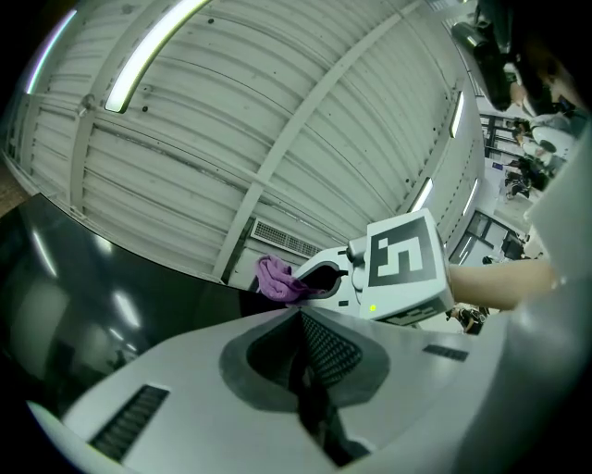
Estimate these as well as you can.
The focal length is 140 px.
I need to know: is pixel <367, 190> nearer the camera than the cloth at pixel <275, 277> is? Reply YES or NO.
NO
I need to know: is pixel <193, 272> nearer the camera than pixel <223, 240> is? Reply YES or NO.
YES
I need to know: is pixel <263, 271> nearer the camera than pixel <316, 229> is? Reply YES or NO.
YES
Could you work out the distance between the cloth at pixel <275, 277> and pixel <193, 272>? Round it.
1.32m
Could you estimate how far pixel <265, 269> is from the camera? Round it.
0.17m
